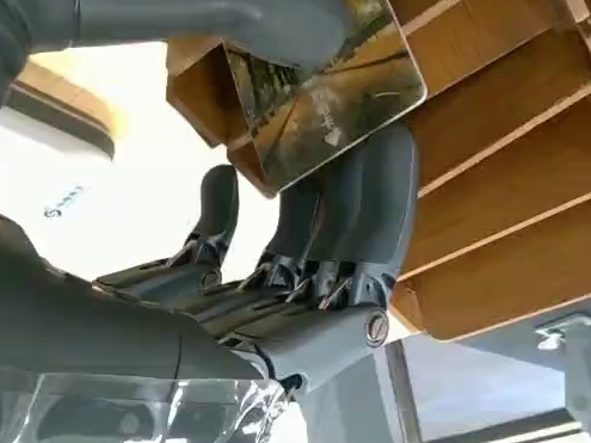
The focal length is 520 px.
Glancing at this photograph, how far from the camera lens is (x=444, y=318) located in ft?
0.653

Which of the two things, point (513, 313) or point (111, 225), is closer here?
point (513, 313)

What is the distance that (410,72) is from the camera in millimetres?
126

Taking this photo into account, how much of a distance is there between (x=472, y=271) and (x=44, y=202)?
224mm

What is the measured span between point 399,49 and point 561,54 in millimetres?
51

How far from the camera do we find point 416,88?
0.411 feet

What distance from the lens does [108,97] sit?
267 mm

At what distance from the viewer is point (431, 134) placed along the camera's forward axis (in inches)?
6.46

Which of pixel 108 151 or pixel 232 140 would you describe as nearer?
pixel 232 140

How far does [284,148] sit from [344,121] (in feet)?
0.068

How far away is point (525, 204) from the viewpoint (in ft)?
0.537

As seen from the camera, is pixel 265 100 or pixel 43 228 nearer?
pixel 265 100

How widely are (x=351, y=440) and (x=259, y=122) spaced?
1.365 meters

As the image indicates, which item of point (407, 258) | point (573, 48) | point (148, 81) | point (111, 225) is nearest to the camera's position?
point (573, 48)

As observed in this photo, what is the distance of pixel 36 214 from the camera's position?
29.7 centimetres

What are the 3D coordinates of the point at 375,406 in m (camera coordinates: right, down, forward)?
(0.231, 0.529, 1.477)

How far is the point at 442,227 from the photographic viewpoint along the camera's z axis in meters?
0.182

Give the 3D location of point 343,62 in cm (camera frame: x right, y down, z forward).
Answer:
(1.3, -4.3, 13.7)

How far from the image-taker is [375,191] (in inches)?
5.22

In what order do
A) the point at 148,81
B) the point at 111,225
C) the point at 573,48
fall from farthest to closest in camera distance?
the point at 111,225, the point at 148,81, the point at 573,48

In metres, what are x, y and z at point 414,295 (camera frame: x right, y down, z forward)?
(0.050, 0.031, 0.211)

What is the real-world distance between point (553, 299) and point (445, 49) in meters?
0.094

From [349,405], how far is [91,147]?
1299mm
